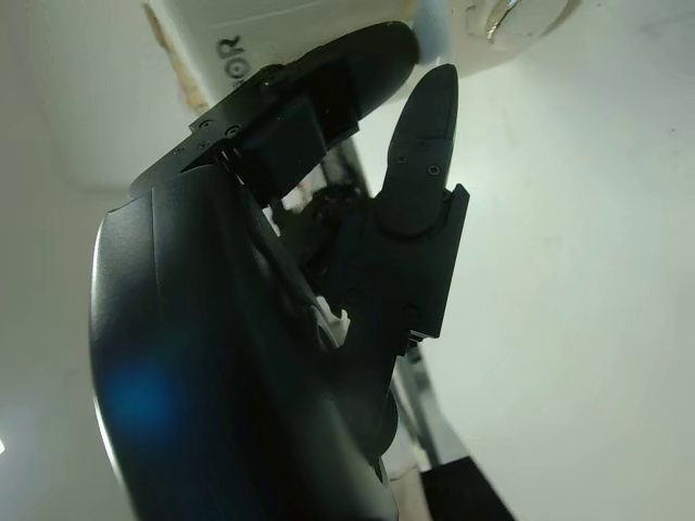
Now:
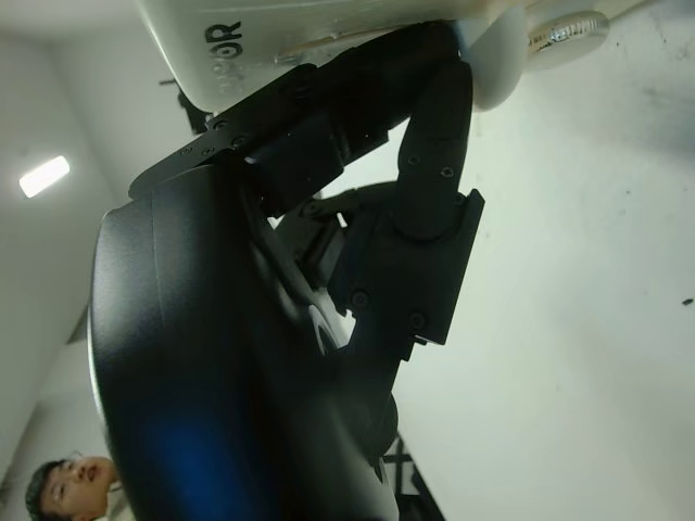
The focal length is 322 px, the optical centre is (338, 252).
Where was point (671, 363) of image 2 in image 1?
out of view
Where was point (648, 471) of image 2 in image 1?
out of view
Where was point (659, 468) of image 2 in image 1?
out of view
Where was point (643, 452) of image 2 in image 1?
out of view
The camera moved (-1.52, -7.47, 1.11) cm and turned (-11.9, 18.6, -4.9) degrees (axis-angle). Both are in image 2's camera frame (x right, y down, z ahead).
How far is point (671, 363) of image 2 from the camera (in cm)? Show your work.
In image 1: out of view, so can't triangulate
Depth by eye ≈ 11.9 cm
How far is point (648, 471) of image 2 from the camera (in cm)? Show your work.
In image 1: out of view, so can't triangulate
Depth by eye ≈ 13.8 cm
